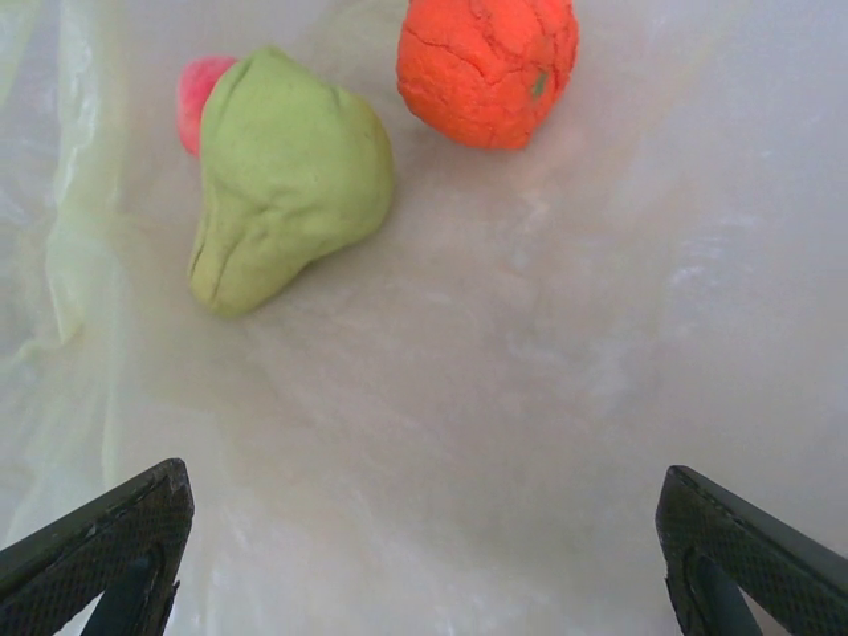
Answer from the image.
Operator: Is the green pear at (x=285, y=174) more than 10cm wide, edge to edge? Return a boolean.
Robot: False
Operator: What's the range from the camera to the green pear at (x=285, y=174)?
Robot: ~15.4cm.
